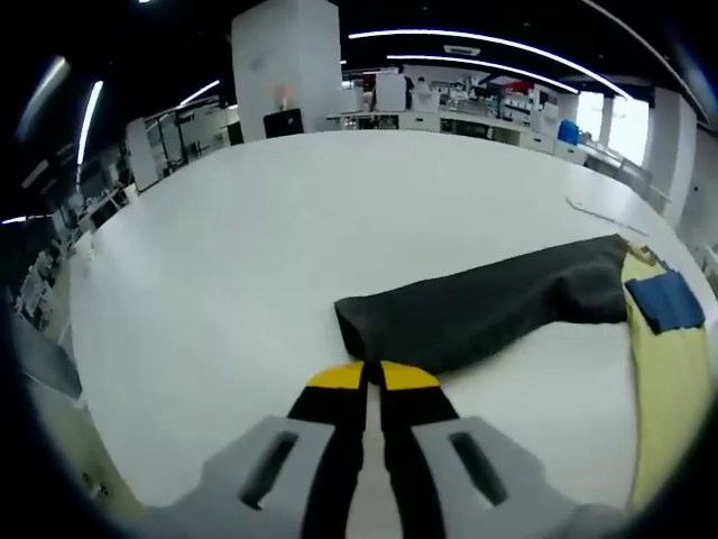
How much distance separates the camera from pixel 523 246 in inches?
9.32

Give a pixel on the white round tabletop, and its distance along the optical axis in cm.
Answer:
[281,225], 29.9 cm

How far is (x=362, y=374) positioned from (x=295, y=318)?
9.8 centimetres

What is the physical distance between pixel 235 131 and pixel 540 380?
3.391 m

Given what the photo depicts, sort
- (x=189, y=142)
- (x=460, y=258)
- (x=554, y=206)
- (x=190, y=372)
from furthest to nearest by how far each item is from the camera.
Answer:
1. (x=189, y=142)
2. (x=554, y=206)
3. (x=460, y=258)
4. (x=190, y=372)

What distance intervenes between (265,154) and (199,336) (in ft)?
2.597

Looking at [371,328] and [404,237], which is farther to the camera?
[404,237]

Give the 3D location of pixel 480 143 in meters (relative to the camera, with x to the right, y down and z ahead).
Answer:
(0.420, -0.462, 0.734)

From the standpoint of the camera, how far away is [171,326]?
0.169m

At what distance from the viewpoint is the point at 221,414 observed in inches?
4.44

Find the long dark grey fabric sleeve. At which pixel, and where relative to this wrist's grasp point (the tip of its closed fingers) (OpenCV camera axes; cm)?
(484, 308), offset (9.0, -1.8, 3.9)

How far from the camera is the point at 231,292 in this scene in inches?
8.05

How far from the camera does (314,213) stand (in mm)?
318

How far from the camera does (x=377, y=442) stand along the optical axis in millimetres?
106

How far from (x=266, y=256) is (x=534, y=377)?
0.276 metres

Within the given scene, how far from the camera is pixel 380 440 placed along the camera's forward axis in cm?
10.7

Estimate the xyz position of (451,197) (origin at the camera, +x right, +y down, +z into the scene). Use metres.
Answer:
(0.129, -0.107, 0.343)

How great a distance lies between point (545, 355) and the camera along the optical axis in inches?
5.22
